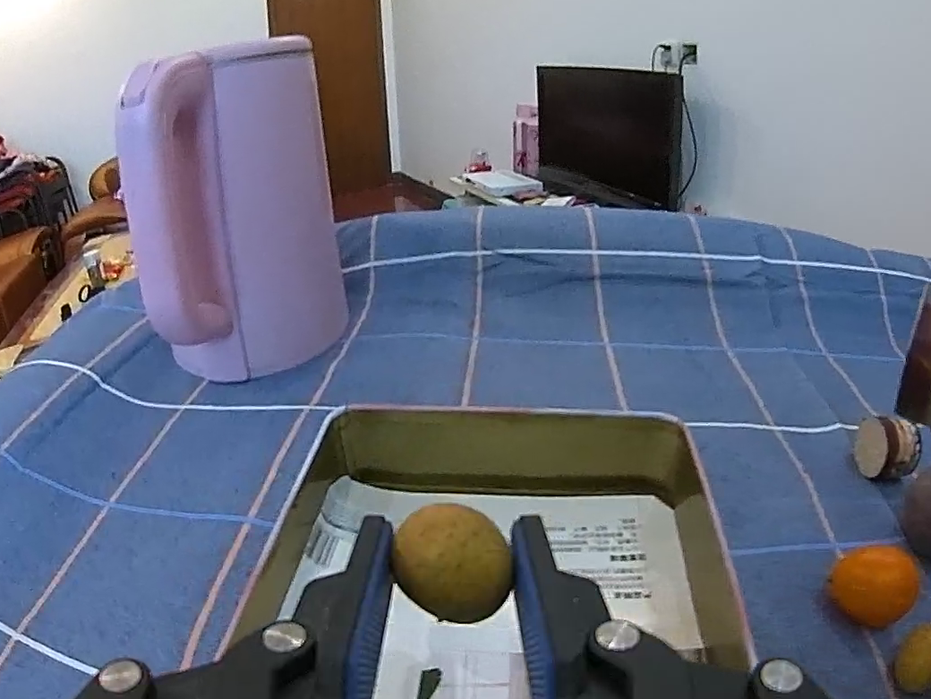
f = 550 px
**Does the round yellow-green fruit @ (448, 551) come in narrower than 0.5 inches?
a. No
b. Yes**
a

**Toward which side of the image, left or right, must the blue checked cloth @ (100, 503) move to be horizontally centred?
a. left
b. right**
b

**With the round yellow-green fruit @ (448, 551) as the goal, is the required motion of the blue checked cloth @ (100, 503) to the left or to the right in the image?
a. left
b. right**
b

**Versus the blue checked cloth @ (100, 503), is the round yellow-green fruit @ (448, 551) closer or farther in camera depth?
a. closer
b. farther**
a

